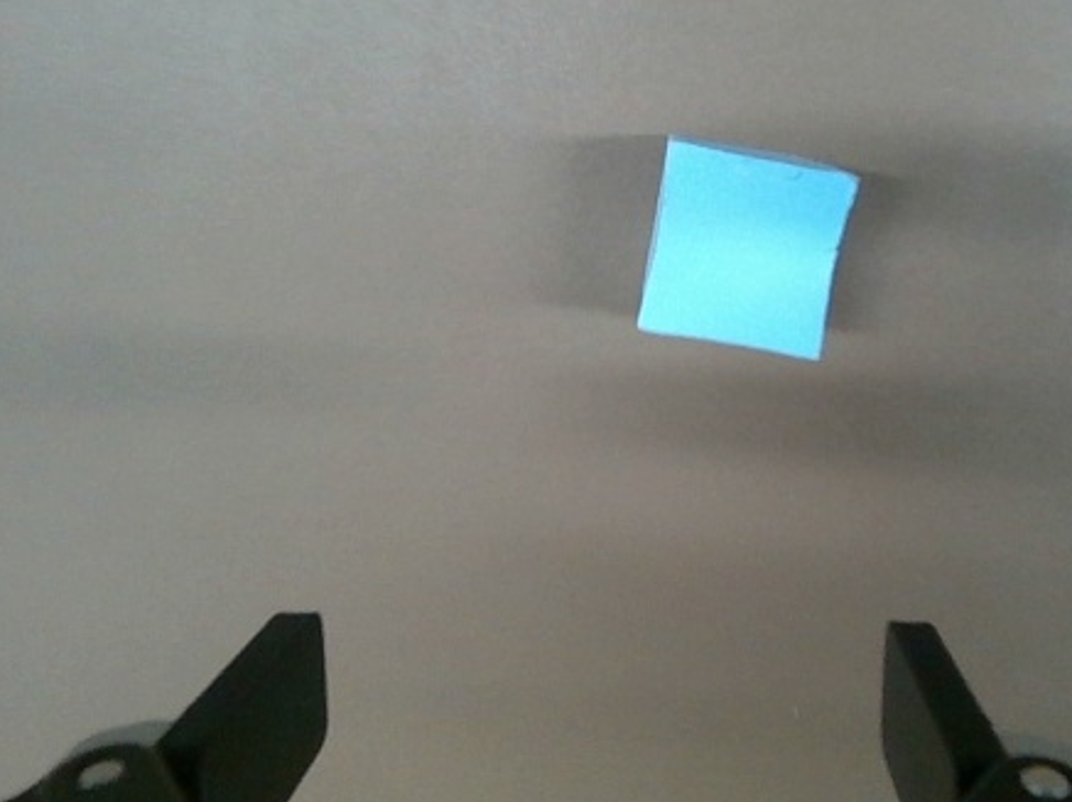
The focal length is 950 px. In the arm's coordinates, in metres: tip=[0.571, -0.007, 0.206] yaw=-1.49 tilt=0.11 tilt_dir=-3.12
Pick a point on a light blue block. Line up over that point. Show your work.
Light blue block: pixel (746, 234)
Going straight down, the gripper lands at: (640, 382)
Error right in the picture ≈ 0.035 m
Error up in the picture ≈ 0.061 m
Picture right, in the arm's axes = (cos(yaw), sin(yaw)) = (cos(-1.49), sin(-1.49)) = (0.081, -0.997)
Picture up, in the arm's axes = (-sin(yaw), cos(yaw)) = (0.997, 0.081)
Move = error right × picture right + error up × picture up = 0.035 × (0.081, -0.997) + 0.061 × (0.997, 0.081) = (0.064, -0.030) m
New position = tip + move = (0.571, -0.007) + (0.064, -0.030) = (0.635, -0.037) m
Distance to move = √(0.064² + (-0.030)²) = 0.071 m
Lined up to begin with (within 0.02 m)? 0.071 ≥ 0.02, so no
